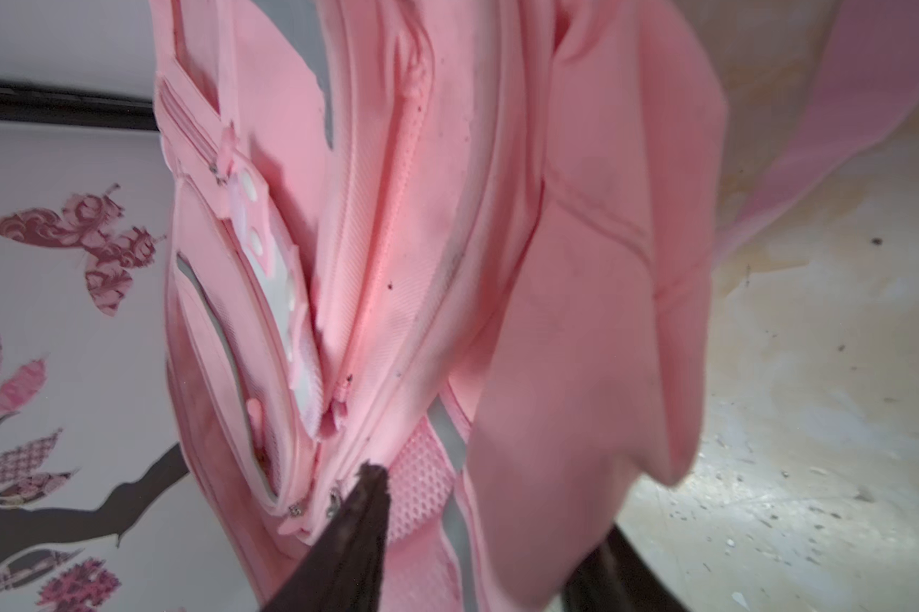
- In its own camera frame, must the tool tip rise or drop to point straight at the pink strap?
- Should be up.
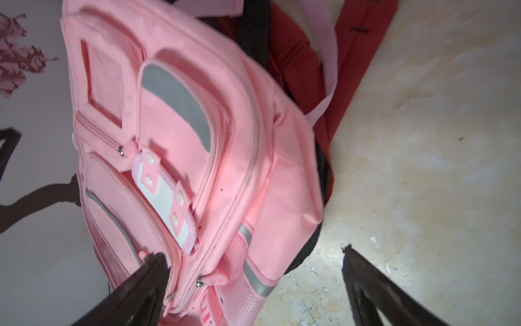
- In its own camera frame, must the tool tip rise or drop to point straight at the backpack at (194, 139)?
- Should be up.
